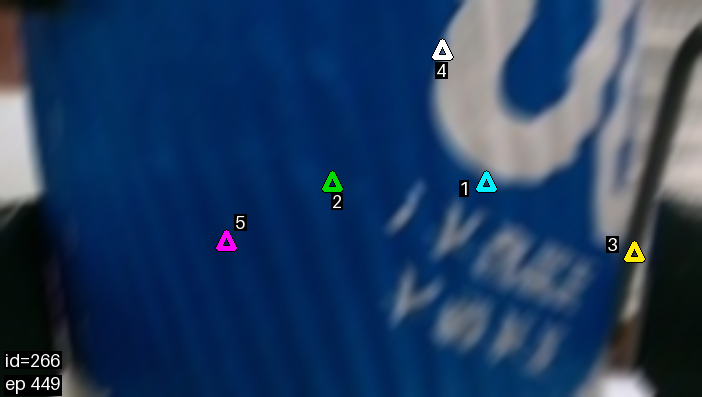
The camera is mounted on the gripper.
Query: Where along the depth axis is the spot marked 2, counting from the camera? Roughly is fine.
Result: Its depth is about 81 millimetres.
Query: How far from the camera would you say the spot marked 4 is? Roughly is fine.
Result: It's roughly 80 millimetres from the lens.
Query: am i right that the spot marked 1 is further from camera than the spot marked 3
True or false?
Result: False
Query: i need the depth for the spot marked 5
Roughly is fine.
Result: 84 millimetres.
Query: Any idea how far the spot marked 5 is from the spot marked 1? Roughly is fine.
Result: Looks like 28 millimetres.
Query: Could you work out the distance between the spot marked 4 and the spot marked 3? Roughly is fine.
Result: Looks like 209 millimetres.
